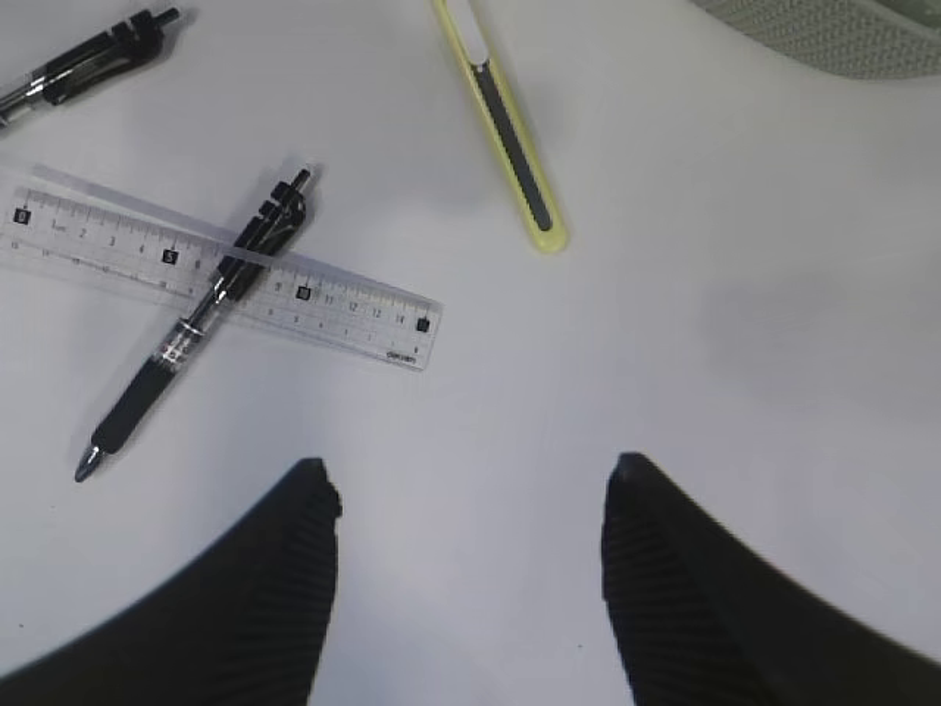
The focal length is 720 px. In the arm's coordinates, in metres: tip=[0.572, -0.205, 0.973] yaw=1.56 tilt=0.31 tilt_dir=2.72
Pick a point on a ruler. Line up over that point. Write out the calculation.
Ruler: pixel (340, 309)
Going straight down, the gripper lands at: (403, 326)
Error right in the picture ~ -0.026 m
Error up in the picture ~ 0.008 m
Picture right, in the arm's axes = (cos(yaw), sin(yaw)) = (cos(1.56), sin(1.56)) = (0.011, 1.000)
Picture up, in the arm's axes = (-sin(yaw), cos(yaw)) = (-1.000, 0.011)
Move = error right * picture right + error up * picture up = -0.026 * (0.011, 1.000) + 0.008 * (-1.000, 0.011) = (-0.008, -0.026) m
New position = tip + move = (0.572, -0.205) + (-0.008, -0.026) = (0.564, -0.231) m
Distance to move = sqrt((-0.008)**2 + (-0.026)**2) = 0.027 m
Lined up to begin with (within 0.02 m)? 0.027 >= 0.02, so no
